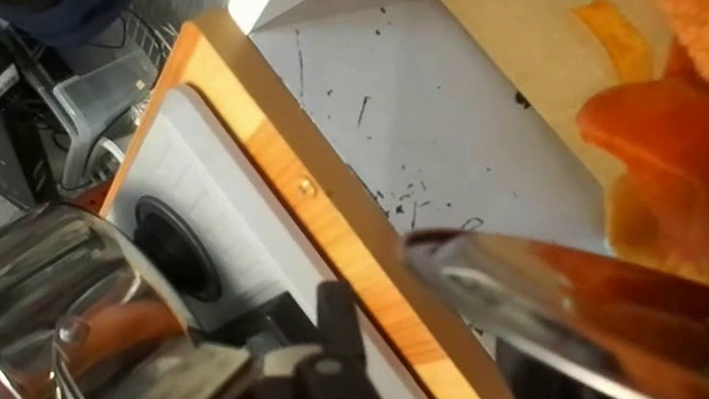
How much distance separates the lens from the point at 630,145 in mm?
210

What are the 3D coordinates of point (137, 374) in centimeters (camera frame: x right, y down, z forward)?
(-7.5, 6.1, 25.6)

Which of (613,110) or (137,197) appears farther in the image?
(137,197)

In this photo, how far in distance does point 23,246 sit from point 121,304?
0.044 metres

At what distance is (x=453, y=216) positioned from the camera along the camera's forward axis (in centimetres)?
26.5

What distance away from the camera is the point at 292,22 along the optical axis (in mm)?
258

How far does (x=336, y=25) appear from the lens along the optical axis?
267 mm

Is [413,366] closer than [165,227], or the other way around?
[413,366]

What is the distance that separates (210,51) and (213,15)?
0.013 meters

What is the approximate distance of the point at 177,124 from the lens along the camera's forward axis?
259mm

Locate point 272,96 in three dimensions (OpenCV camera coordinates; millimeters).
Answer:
(-27, -33, 250)

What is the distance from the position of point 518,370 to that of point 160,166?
0.183 metres

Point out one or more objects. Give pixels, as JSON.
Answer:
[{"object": "lid", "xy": [707, 358]}]

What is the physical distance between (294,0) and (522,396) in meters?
0.152

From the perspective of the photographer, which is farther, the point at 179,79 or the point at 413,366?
the point at 179,79

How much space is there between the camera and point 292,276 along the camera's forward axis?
0.845 ft

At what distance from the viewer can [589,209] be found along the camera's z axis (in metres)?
0.287

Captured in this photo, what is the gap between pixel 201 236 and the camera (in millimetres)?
285
